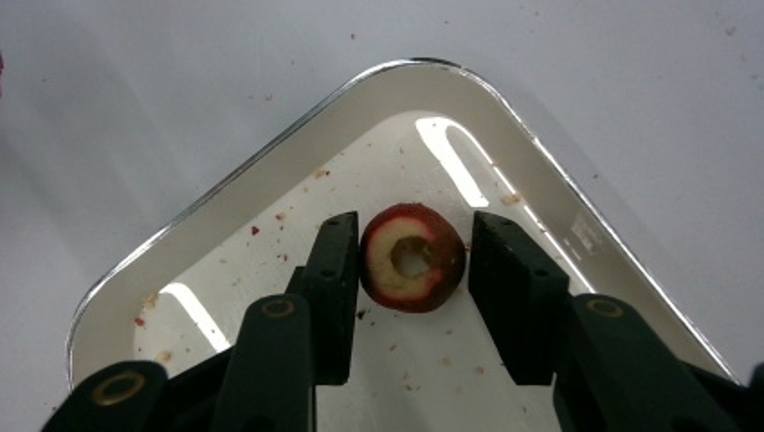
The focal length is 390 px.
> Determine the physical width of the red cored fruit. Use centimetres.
roughly 2.2 centimeters
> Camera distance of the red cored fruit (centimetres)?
roughly 8.7 centimeters
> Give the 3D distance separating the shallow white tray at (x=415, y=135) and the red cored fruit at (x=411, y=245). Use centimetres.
roughly 4.6 centimeters
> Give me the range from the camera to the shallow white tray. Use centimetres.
roughly 12.0 centimeters
